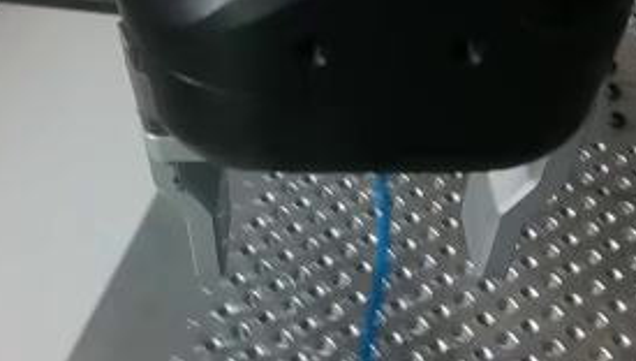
Find the distance between the surface at <197, 318> and the camera. Give it in centimetres. Answer: 32.2
Kindly provide the distance between the surface at <98, 336> and the surface at <264, 283>. Give it in centimetres. Answer: 8.0
Can you tell how far the surface at <68, 211> is from the camera, in centimetres? Answer: 137.3
